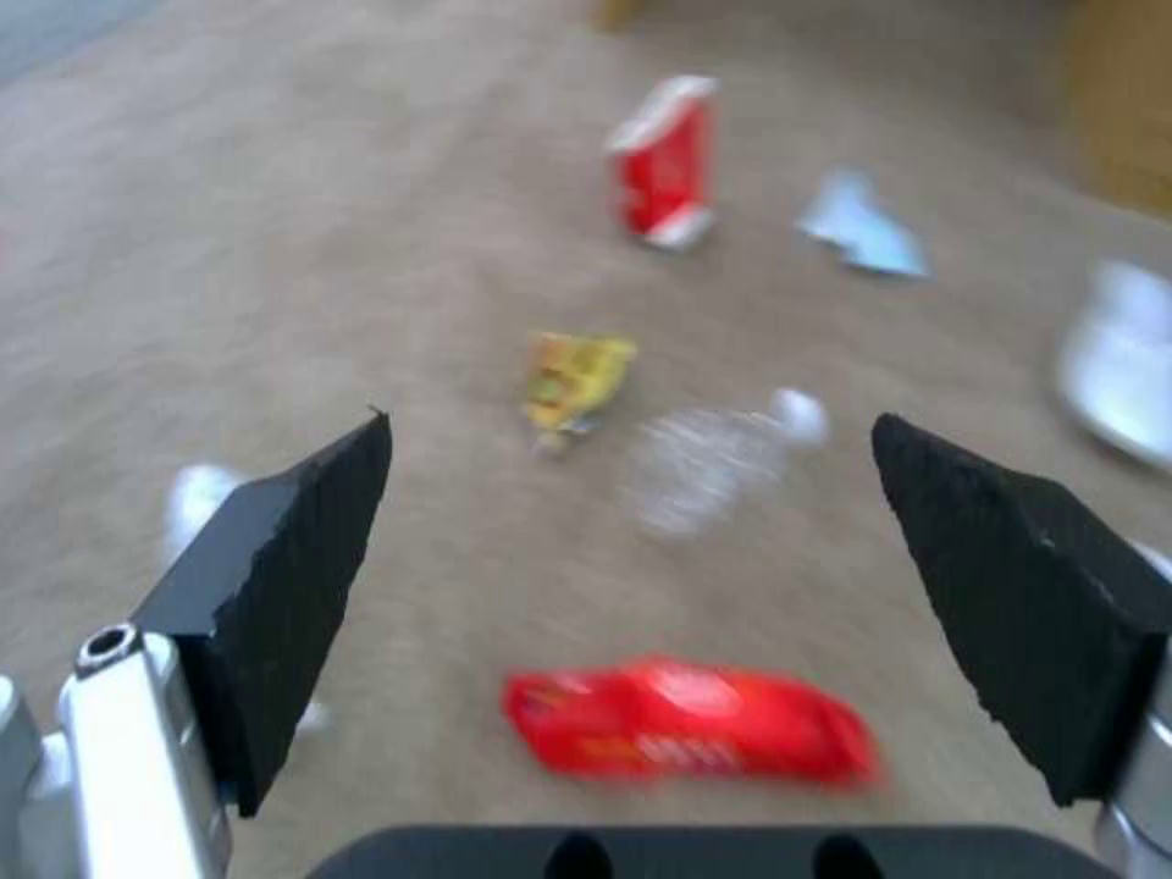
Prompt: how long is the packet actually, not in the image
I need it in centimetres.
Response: 21.1 cm or so.

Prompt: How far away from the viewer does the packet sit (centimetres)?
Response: About 33.0 cm.

